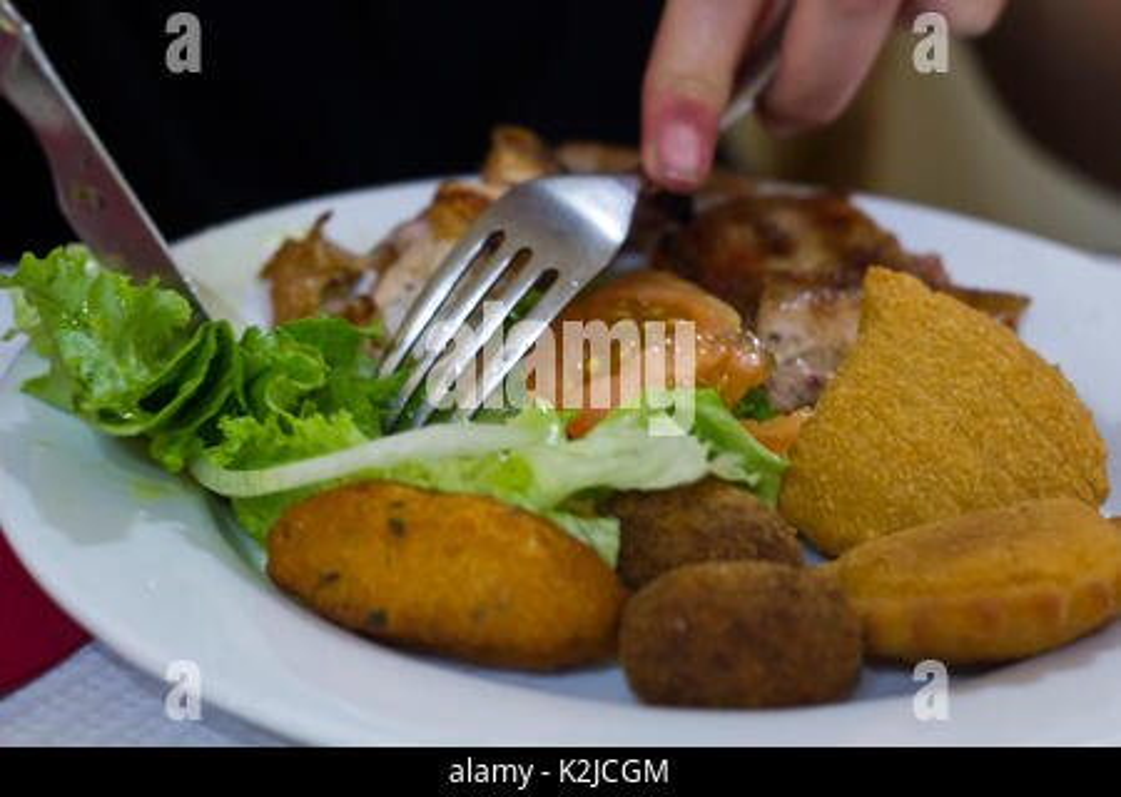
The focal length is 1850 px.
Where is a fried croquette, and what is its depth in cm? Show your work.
Pixel: (449, 576)
Endpoints: (270, 534), (619, 616)
Size in pixels = sqrt((619 - 270)^2 + (616 - 534)^2) = 359 px
Actual size: about 7.3 cm
Distance = focal length * actual size / size in pixels = 1850 * 7.3 / 359 = 37.6 cm
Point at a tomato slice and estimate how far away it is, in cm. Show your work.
Pixel: (648, 347)
Endpoints: (531, 382), (751, 334)
Size in pixels = sqrt((751 - 531)^2 + (382 - 334)^2) = 225 px
Actual size: about 5.5 cm
Distance = focal length * actual size / size in pixels = 1850 * 5.5 / 225 = 45.2 cm
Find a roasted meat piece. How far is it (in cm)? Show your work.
Pixel: (805, 280)
Endpoints: (661, 250), (1015, 320)
Size in pixels = sqrt((1015 - 661)^2 + (320 - 250)^2) = 361 px
Actual size: about 10.6 cm
Distance = focal length * actual size / size in pixels = 1850 * 10.6 / 361 = 54.3 cm
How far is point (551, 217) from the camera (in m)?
0.479
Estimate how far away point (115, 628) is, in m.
0.364
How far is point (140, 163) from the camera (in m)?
0.642
